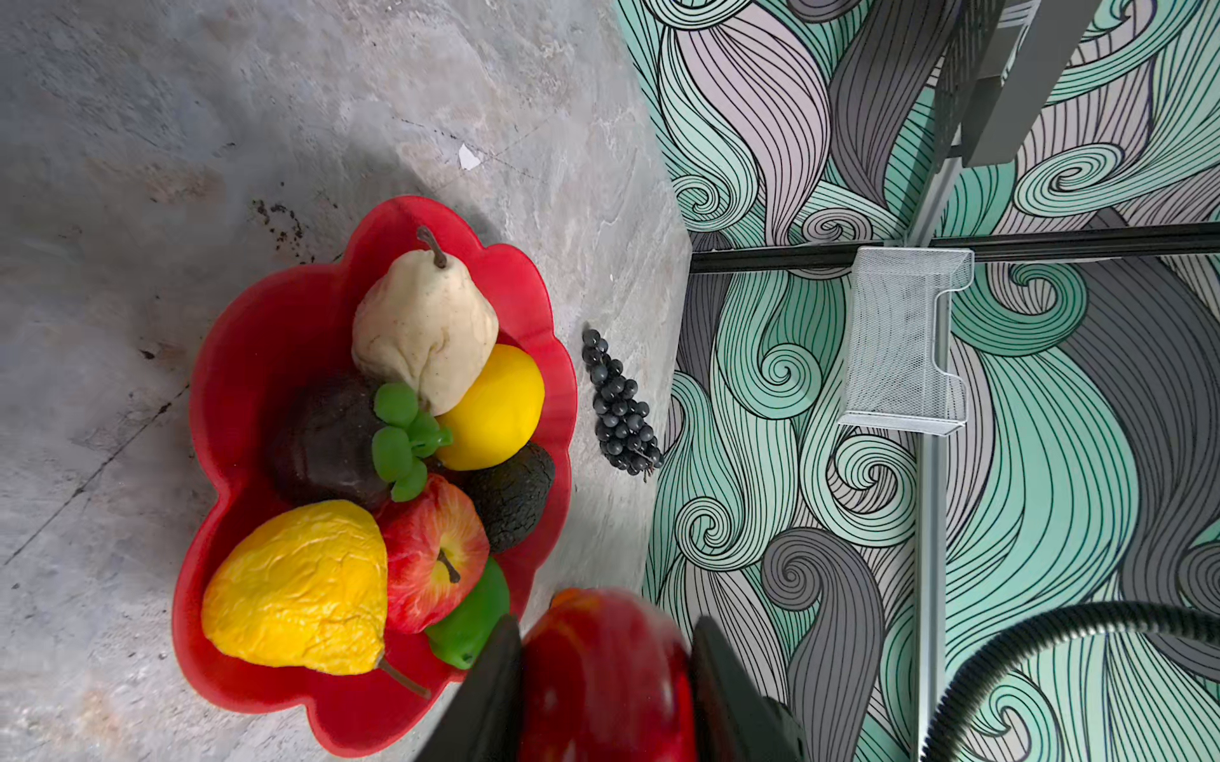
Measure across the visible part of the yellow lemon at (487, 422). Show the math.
Actual span ≈ 7.9 cm
Opposite edges: (450, 468), (535, 364)
Span in the image = √((535 − 450)² + (468 − 364)²) = 134 px
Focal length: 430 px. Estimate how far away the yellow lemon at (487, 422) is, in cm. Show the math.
Depth = focal length × actual span ÷ span in the image = 430 × 7.9 ÷ 134 = 25.4 cm
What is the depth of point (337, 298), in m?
0.182
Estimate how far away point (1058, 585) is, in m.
0.587
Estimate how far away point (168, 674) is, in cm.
16.9
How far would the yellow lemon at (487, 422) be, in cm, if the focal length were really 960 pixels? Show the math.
Depth = focal length × actual span ÷ span in the image = 960 × 7.9 ÷ 134 = 56.6 cm
